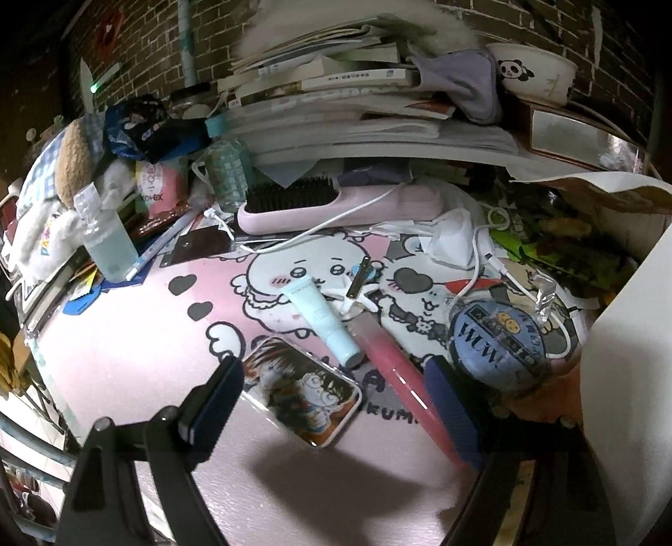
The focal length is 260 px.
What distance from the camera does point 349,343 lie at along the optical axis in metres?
0.133

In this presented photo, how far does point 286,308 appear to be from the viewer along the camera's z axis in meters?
0.161

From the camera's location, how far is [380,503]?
75 mm

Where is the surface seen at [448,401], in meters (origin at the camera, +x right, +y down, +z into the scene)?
(0.042, 0.048, 0.083)

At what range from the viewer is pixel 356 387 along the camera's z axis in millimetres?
120

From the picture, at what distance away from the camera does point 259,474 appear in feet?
0.277

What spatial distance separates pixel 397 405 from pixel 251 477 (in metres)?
0.078

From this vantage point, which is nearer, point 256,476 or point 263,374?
point 256,476

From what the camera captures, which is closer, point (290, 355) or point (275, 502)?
point (275, 502)

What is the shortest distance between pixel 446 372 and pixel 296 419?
70 mm

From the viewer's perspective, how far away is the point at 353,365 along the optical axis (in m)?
0.130

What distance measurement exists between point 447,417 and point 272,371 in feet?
0.284

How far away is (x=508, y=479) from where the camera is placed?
0.039 metres

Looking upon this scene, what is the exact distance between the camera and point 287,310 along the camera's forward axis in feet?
0.524

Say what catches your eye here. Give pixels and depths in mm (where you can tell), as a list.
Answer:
- pink mat [122, 348]
- blue ball [503, 344]
- phone case [302, 395]: 115 mm
- pale blue tube [325, 316]
- pink tube [396, 374]: 118 mm
- pink hairbrush [336, 207]: 204 mm

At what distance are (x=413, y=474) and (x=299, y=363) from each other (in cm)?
8.0

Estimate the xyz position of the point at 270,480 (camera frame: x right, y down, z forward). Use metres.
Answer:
(-0.029, 0.088, 0.083)

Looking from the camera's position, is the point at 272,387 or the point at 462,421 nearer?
the point at 462,421
